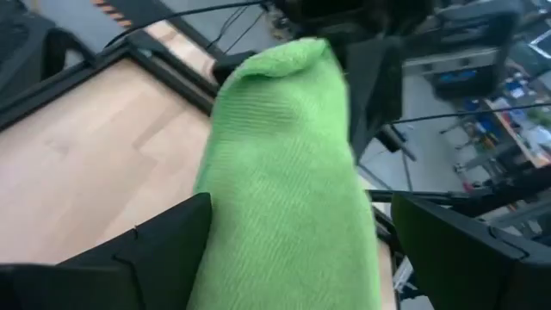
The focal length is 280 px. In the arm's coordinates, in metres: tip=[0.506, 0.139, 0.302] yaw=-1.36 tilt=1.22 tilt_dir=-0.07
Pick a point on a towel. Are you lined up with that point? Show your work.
Towel: pixel (284, 172)
Going straight down, the gripper lands at: (303, 206)
Gap right in the picture: about -0.014 m
Gap up in the picture: about 0.006 m
Picture right, in the arm's axes = (cos(yaw), sin(yaw)) = (cos(-1.36), sin(-1.36)) = (0.209, -0.978)
Picture up, in the arm's axes = (-sin(yaw), cos(yaw)) = (0.978, 0.209)
Move = gap right * picture right + gap up * picture up = -0.014 * (0.209, -0.978) + 0.006 * (0.978, 0.209) = (0.003, 0.015) m
Goal = tip + move = (0.506, 0.139) + (0.003, 0.015) = (0.509, 0.154) m
Length of the move = sqrt(0.003^2 + 0.015^2) = 0.015 m
Lined up (within 0.02 m)? 0.015 < 0.02, so yes
